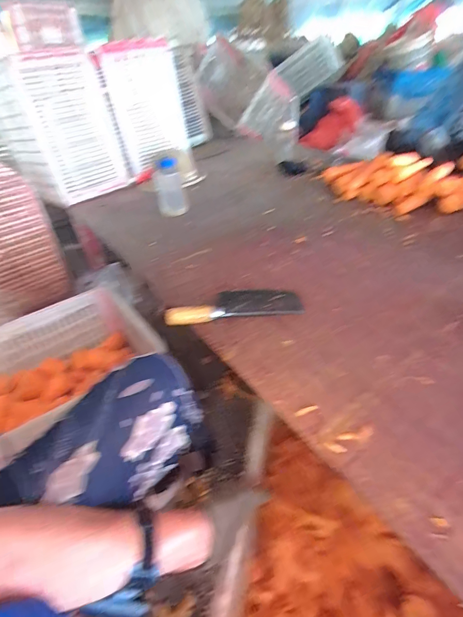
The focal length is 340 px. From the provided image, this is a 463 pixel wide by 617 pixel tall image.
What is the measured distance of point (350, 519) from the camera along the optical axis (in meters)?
0.539

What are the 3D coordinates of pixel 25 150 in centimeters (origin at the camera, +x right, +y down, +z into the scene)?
(-80.1, -61.5, 130.1)

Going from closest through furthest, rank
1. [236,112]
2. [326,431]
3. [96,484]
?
[96,484] → [326,431] → [236,112]

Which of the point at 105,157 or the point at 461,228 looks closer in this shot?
the point at 461,228

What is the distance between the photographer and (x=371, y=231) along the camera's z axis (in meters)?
0.911

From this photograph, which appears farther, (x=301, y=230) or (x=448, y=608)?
(x=301, y=230)

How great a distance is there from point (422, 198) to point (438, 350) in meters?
0.615

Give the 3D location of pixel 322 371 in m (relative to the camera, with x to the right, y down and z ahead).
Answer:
(0.147, 0.102, 0.539)

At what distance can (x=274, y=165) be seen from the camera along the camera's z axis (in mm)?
1458

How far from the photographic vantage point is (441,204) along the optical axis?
939 mm

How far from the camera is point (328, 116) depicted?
222.5cm

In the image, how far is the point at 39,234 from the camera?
1221 mm

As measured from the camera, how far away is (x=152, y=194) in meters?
1.318

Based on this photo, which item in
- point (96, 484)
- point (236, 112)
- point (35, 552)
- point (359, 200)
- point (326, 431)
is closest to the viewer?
point (35, 552)

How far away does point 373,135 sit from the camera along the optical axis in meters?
2.017

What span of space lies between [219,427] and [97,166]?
1.163 meters

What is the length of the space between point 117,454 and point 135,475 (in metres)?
0.040

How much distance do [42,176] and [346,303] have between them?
1214 millimetres

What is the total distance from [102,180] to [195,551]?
1.402m

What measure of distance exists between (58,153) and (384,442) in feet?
4.655

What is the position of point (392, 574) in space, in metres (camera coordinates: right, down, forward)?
(0.242, 0.400, 0.503)

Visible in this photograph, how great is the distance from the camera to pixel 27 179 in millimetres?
1265
